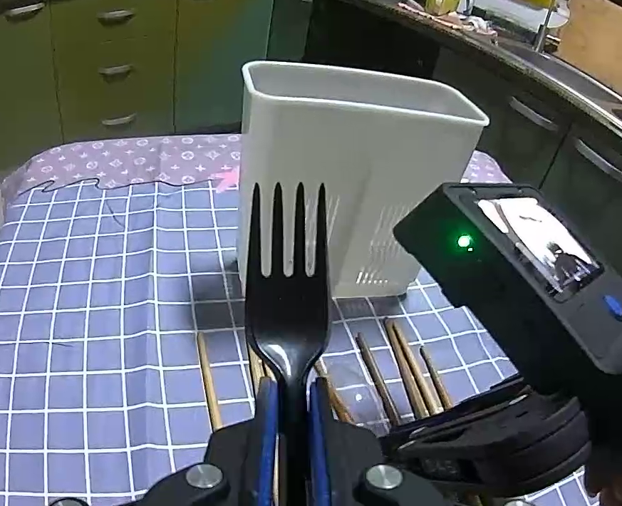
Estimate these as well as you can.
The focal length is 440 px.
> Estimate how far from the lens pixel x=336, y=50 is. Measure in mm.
The depth is 1353 mm.
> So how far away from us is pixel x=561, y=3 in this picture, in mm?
Its depth is about 1172 mm.
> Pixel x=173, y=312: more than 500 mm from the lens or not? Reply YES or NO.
NO
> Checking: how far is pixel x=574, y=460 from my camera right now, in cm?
Maybe 10.4 cm.
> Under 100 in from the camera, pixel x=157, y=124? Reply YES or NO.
YES
